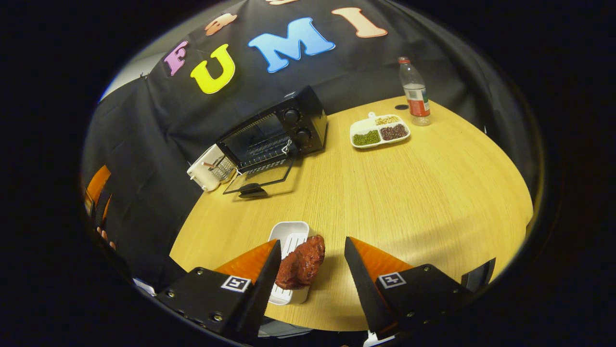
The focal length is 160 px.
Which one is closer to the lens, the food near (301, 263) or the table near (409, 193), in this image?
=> The food.
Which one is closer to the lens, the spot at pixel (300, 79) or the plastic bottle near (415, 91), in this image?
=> The plastic bottle near (415, 91).
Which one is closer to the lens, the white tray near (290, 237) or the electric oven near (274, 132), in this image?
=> The white tray.
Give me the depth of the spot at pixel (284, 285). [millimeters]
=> 126 mm.
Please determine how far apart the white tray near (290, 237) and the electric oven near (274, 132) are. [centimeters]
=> 47.4 cm.
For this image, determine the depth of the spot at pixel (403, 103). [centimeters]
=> 42.4 cm.
